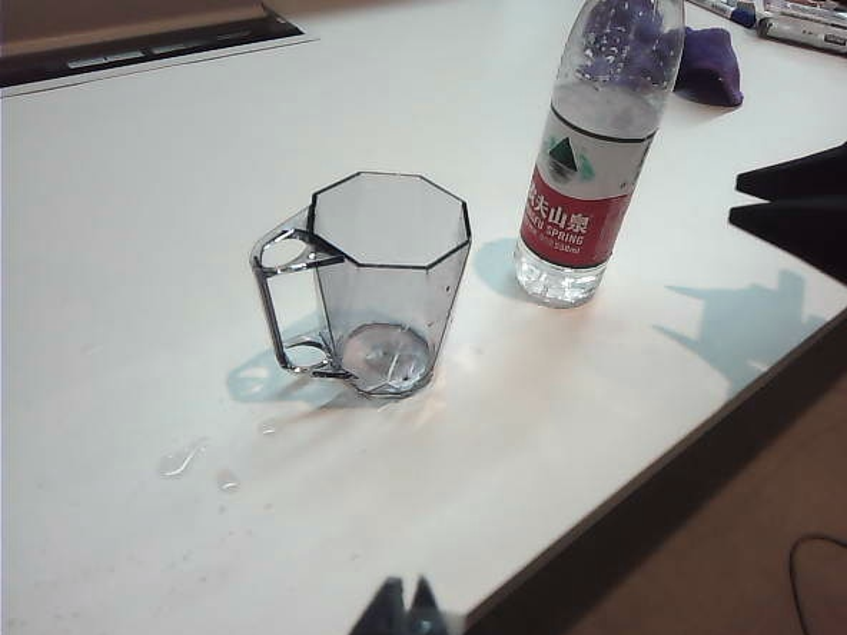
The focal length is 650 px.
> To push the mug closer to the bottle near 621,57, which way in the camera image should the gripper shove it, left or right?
right
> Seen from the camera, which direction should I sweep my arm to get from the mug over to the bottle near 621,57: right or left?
right
